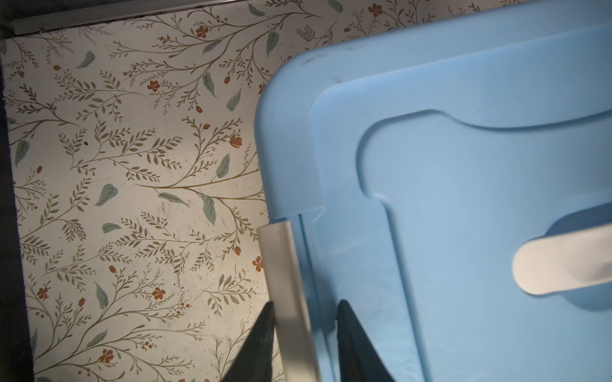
(1) is the lid more right than the gripper fingers
Solution: yes
(2) How much reach is still needed along the approach axis to get level with the lid?
Solution: 0.042 m
(3) up or down in the cam view to aim at the lid
Solution: up
